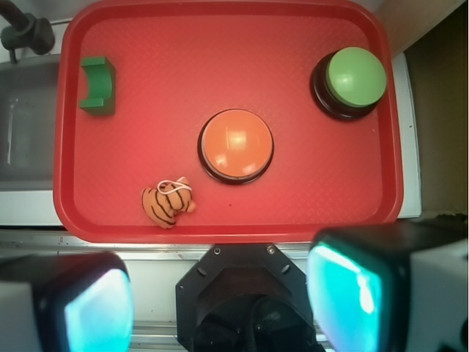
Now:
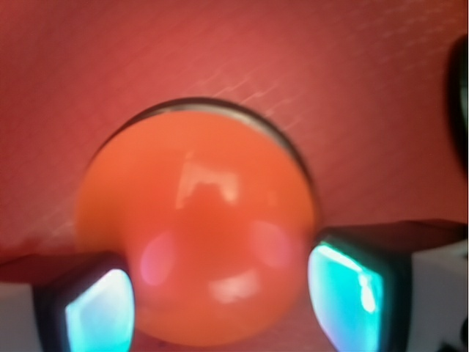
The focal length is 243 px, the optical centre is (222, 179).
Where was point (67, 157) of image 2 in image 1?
[183, 140]
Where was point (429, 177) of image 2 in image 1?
[311, 119]
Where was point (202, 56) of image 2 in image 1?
[224, 97]
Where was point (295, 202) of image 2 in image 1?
[262, 129]
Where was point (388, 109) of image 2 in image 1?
[289, 100]
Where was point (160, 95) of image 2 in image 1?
[213, 113]
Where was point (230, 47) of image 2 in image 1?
[232, 93]
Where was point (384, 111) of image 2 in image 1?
[288, 101]
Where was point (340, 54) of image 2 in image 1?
[268, 87]
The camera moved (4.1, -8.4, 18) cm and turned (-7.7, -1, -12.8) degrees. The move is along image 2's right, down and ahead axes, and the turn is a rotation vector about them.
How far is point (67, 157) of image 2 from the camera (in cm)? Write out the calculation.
Match in image 1: (183, 140)
Lens distortion: too large to triangulate
Estimated depth ≈ 10.1 cm
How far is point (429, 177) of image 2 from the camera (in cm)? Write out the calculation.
Match in image 1: (311, 119)
Lens distortion: too large to triangulate
Estimated depth ≈ 9.8 cm
